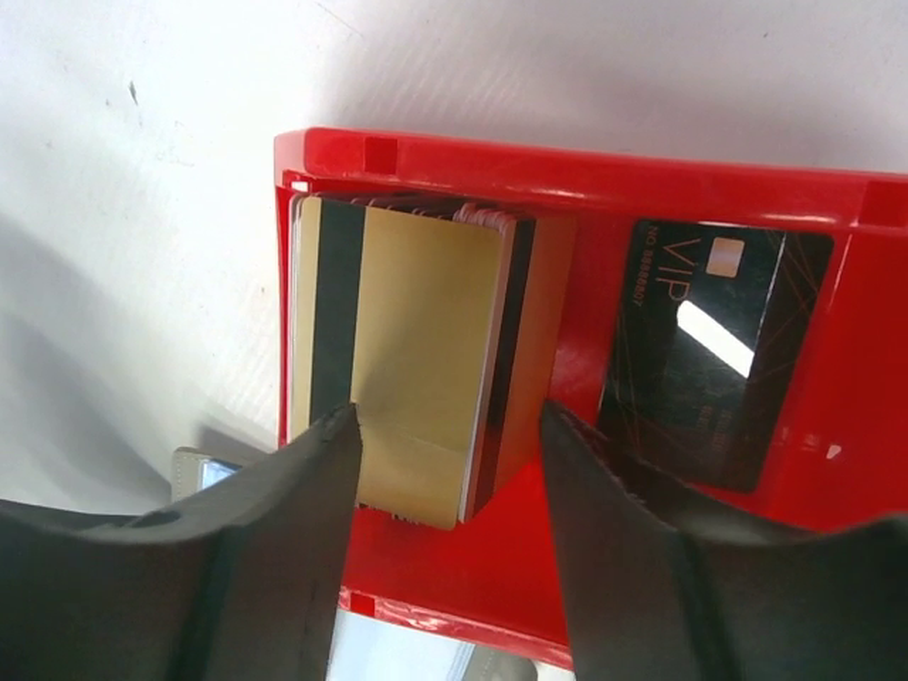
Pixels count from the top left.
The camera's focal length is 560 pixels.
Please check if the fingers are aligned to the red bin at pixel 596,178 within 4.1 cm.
no
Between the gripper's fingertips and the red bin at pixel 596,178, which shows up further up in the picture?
the red bin at pixel 596,178
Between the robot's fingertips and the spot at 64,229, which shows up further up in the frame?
the spot at 64,229
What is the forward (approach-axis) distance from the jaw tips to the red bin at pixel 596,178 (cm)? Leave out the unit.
0.8
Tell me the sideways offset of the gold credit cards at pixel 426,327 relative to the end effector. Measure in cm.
0.5 to the left
